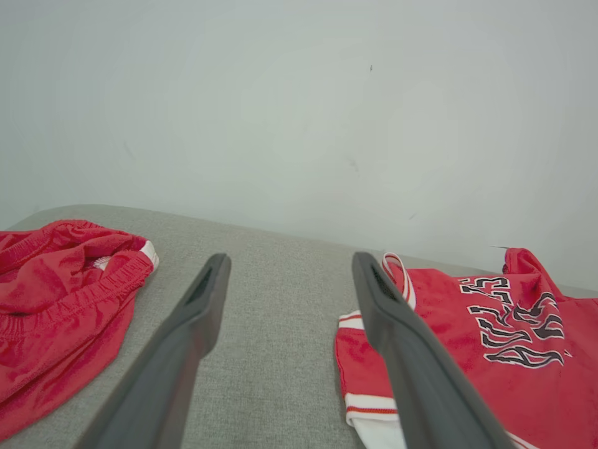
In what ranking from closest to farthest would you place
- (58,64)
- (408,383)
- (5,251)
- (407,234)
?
(408,383) → (5,251) → (58,64) → (407,234)

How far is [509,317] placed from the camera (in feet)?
1.01

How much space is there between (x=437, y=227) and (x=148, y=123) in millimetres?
615

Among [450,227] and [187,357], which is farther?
[450,227]

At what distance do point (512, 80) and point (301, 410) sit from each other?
647 mm

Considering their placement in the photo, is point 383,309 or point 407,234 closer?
point 383,309

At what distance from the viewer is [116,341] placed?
0.665 ft

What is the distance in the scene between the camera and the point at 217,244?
35.9cm

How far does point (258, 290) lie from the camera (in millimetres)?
294

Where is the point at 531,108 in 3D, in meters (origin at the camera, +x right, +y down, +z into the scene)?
(0.432, -0.217, 0.578)

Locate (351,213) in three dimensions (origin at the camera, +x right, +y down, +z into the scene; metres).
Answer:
(0.109, -0.022, 0.640)

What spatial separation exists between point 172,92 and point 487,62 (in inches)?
21.58

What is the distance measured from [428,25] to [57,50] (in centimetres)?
61.6

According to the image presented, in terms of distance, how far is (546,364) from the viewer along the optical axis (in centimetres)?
25.3

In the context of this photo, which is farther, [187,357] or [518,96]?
[518,96]

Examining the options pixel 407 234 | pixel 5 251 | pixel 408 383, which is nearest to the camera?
pixel 408 383

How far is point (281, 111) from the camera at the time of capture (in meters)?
0.55

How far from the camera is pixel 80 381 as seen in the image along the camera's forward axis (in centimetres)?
17.6

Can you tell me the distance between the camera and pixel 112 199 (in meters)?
0.59

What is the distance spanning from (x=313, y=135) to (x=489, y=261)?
0.51 metres

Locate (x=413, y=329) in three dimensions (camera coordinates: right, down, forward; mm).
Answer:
(28, 25, 73)

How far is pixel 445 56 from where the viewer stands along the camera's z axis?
53.2 cm

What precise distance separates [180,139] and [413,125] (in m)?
0.43
